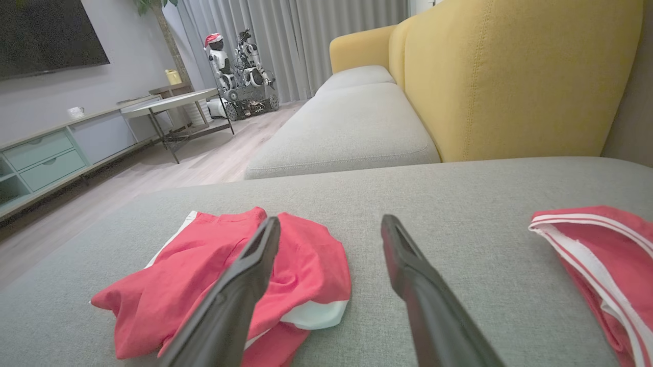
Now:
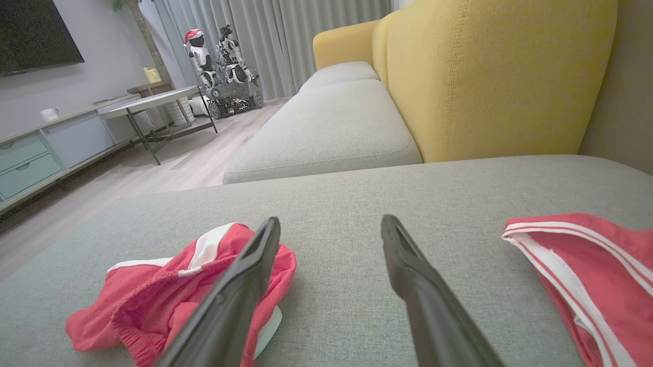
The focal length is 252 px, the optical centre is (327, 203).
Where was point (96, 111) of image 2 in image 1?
[119, 110]
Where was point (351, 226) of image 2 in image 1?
[376, 218]
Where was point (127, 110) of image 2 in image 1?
[150, 110]
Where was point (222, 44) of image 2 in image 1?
[241, 47]
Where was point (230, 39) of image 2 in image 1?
[248, 43]
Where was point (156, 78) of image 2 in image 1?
[177, 80]
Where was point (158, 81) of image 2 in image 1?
[179, 83]
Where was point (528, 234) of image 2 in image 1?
[554, 226]
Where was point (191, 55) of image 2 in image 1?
[210, 58]
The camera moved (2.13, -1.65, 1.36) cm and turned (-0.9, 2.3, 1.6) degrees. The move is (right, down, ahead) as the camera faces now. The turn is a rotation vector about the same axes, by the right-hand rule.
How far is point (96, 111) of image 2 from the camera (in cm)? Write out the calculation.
Match in image 1: (119, 110)
Lens distortion: too large to triangulate
Estimated depth ≈ 205.8 cm
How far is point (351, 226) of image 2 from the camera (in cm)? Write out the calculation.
Match in image 1: (376, 218)
Lens distortion: small
With the camera's turn undone = (376, 218) rotated by (0.9, -2.3, -1.6) degrees = (366, 213)
Disparity in x = 366 − 351 = 15 px
Pixels from centre = 366 − 327 = 39 px
Depth = (focal length × move right − pixels from centre × move ahead) ÷ disparity = (252 × 2.13 − 39 × 1.36) ÷ 15 = (536.76 − 53.04) ÷ 15 = 483.72 ÷ 15 = 32.2 cm
